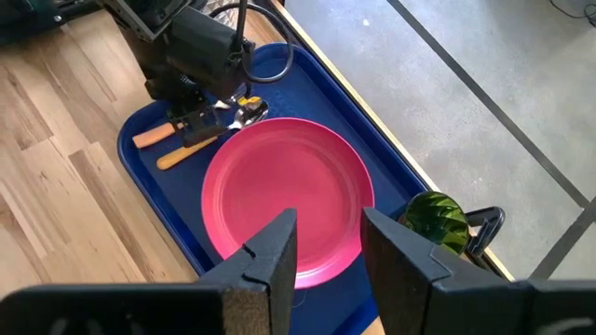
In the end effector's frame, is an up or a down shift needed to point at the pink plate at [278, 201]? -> Down.
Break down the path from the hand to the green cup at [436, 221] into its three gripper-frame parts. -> Right 17.8 centimeters / down 16.7 centimeters / forward 28.1 centimeters.
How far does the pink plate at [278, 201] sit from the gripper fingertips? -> 35.8 centimeters.
